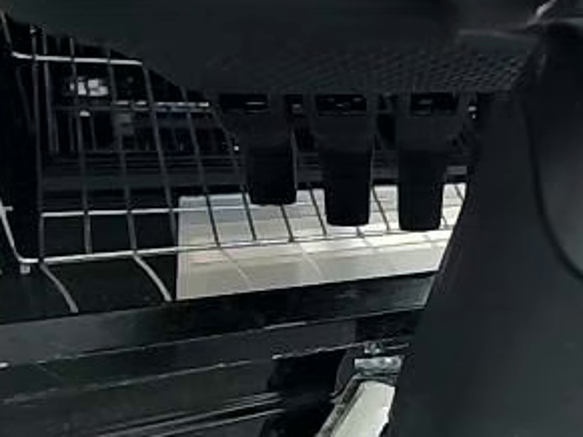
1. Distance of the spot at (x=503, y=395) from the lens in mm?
About 60 millimeters.
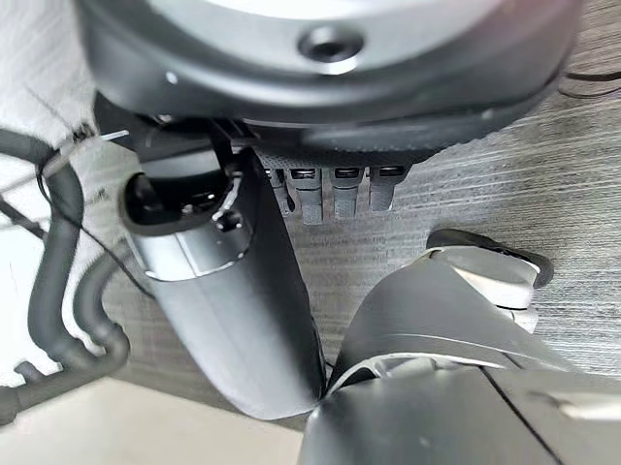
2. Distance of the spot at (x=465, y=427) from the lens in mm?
About 68 millimeters.
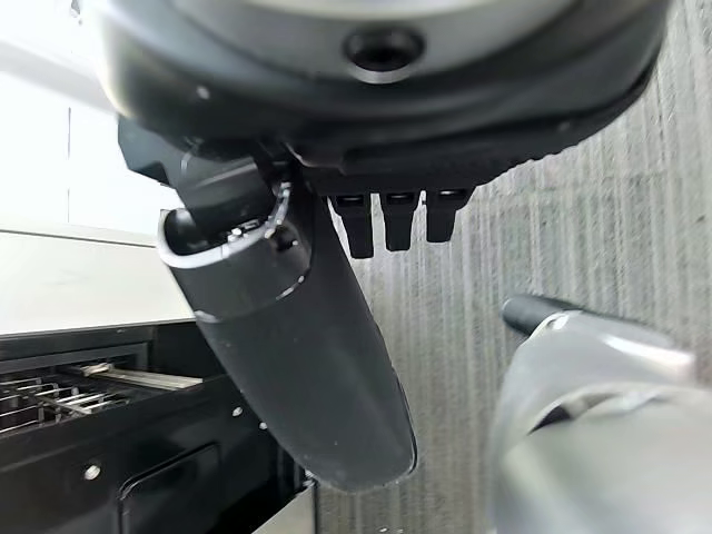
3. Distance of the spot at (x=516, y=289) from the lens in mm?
About 569 millimeters.
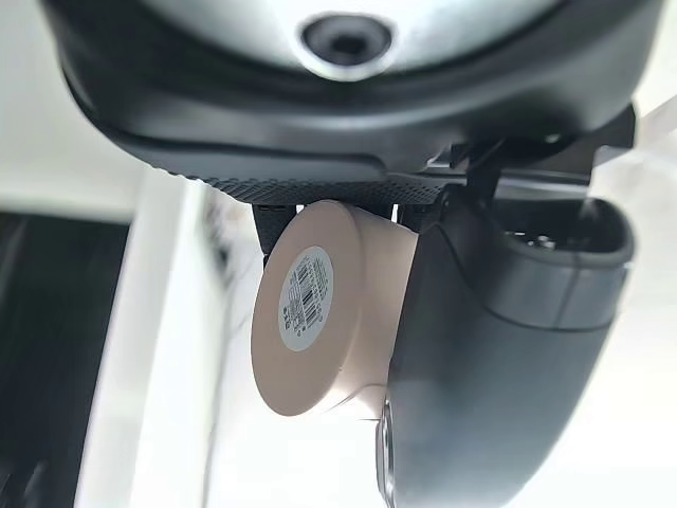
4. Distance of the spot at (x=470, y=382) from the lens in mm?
About 58 millimeters.
